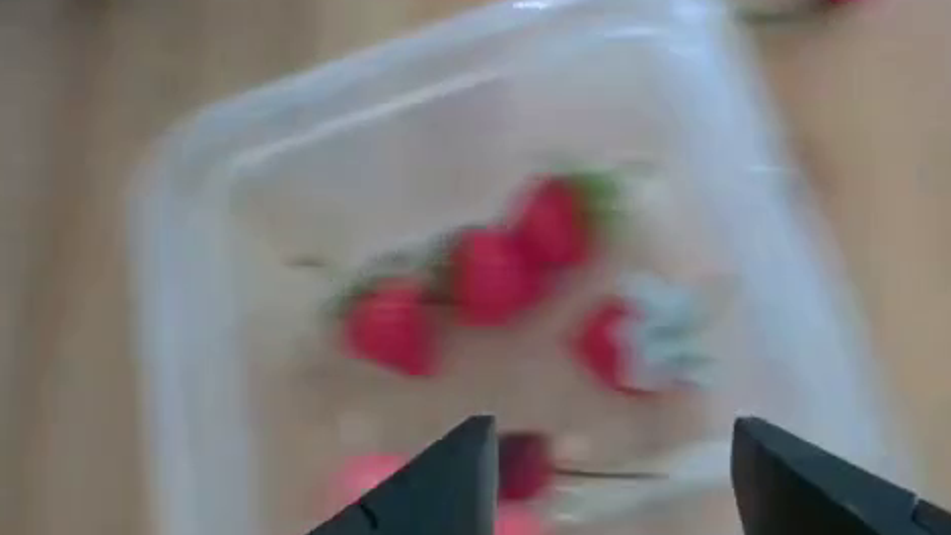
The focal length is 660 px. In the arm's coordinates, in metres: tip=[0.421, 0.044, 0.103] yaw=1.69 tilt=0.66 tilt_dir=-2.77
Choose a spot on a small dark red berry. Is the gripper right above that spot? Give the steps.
Small dark red berry: pixel (526, 463)
Where the gripper would land: (667, 480)
Error right in the image: about -0.041 m
Error up in the image: about 0.005 m
Image right, in the arm's axes = (cos(yaw), sin(yaw)) = (cos(1.69), sin(1.69)) = (-0.119, 0.993)
Image up, in the arm's axes = (-sin(yaw), cos(yaw)) = (-0.993, -0.119)
Move = error right * image right + error up * image up = -0.041 * (-0.119, 0.993) + 0.005 * (-0.993, -0.119) = (0.000, -0.041) m
Goal = tip + move = (0.421, 0.044) + (0.000, -0.041) = (0.421, 0.003) m
Distance to move = sqrt(0.000^2 + (-0.041)^2) = 0.041 m
Lined up (within 0.02 m)? 0.041 >= 0.02, so no
